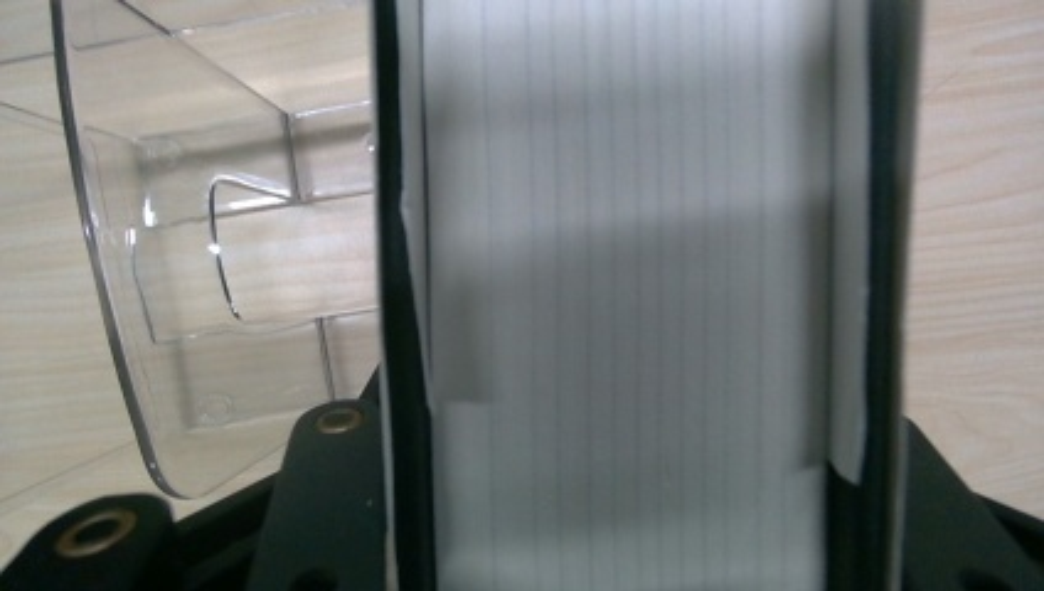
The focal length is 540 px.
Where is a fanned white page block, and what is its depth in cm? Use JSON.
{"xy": [624, 284], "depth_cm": 5.8}
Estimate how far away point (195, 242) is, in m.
0.252
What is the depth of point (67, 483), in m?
0.259
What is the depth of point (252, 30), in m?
0.249
